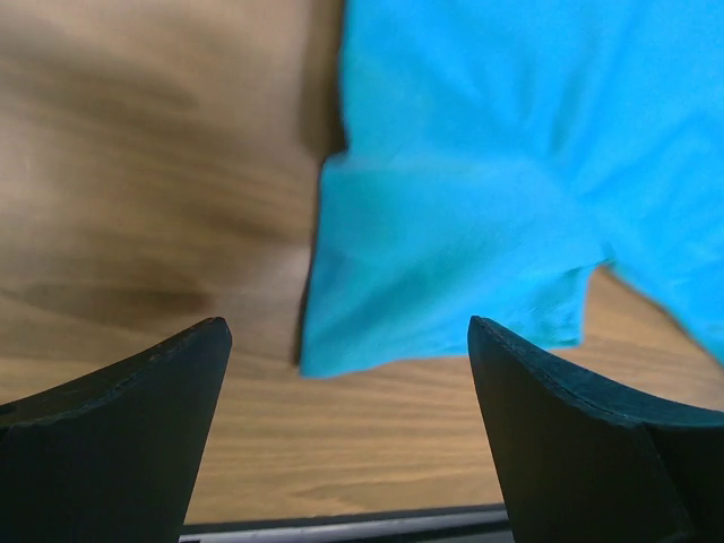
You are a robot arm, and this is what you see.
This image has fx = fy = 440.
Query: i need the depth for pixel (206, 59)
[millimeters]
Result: Around 125 millimeters.
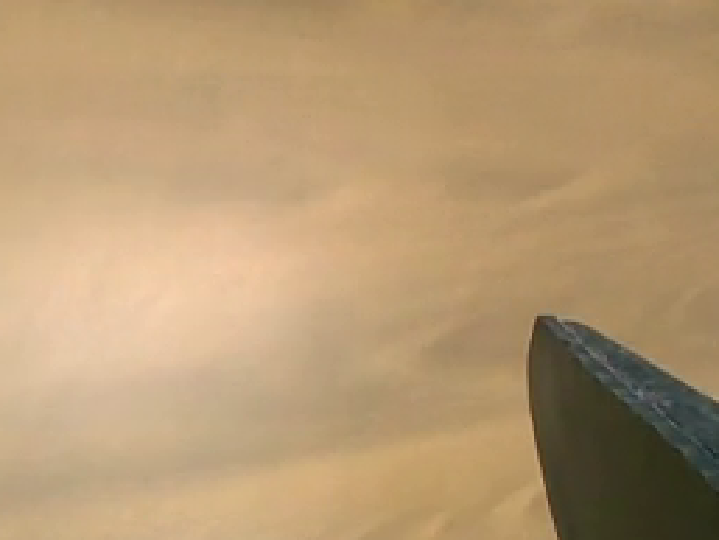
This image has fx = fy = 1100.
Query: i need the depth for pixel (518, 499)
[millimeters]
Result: Around 432 millimeters.
